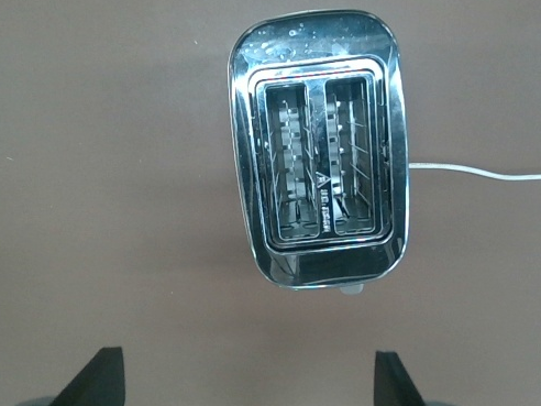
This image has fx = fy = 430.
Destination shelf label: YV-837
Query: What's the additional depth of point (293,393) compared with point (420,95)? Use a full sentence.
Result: Taking point (420,95) as the reference, point (293,393) is farther away by 10.0 centimeters.
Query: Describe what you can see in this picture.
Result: A shiny two-slot toaster with a white cord sits on a plain brownish surface, seen from above, with the two dark tips of my gripper at the bottom edge.
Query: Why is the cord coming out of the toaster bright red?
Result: The cord isn't red; it's white.
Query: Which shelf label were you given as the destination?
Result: The destination shelf label is YV-837.
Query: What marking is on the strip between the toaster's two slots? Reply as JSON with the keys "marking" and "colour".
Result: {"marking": "a warning triangle with small text", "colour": "white"}
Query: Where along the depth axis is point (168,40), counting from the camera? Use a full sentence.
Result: Looking through the camera, point (168,40) is about 53.8 centimeters away.
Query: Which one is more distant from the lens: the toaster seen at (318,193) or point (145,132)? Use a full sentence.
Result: Of the toaster seen at (318,193) and point (145,132), the one with the larger depth is point (145,132).
